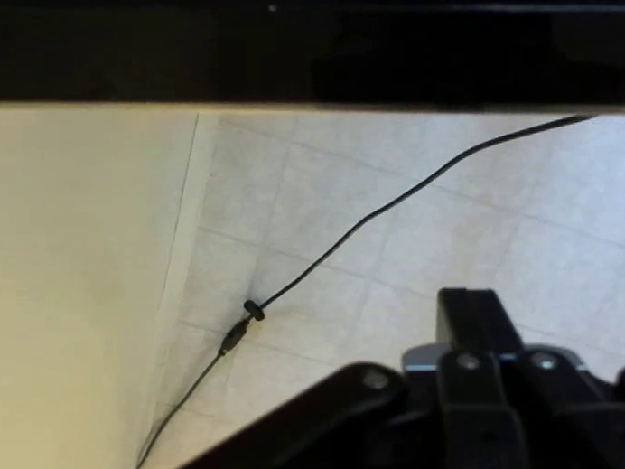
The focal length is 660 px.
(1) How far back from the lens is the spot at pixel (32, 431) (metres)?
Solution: The spot at pixel (32, 431) sits about 0.848 metres away.
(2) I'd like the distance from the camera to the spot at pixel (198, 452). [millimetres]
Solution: Roughly 1702 millimetres.
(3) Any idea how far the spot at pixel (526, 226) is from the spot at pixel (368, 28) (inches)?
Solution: It's about 48.5 inches.
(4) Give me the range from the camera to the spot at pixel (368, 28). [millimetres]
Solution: Approximately 163 millimetres.
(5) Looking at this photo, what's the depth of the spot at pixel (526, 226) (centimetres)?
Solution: The depth is 132.0 centimetres.
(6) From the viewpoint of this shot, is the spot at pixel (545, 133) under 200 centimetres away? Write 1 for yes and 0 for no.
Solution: 1
